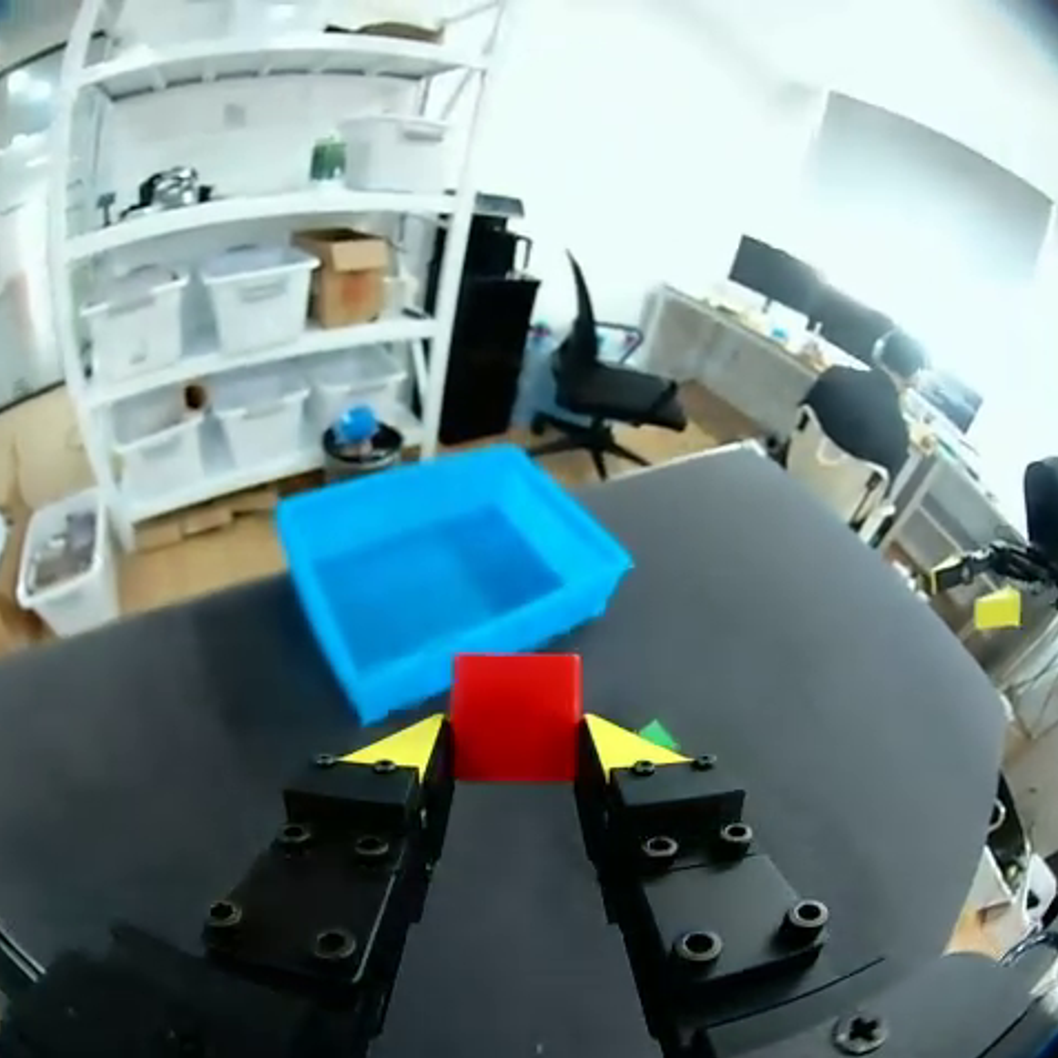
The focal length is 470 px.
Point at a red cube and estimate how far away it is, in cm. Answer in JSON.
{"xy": [517, 713], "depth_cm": 11.3}
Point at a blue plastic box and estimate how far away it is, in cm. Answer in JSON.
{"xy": [413, 668], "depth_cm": 26.5}
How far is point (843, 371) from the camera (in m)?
1.331
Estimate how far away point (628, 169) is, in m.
1.740
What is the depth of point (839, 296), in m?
2.077
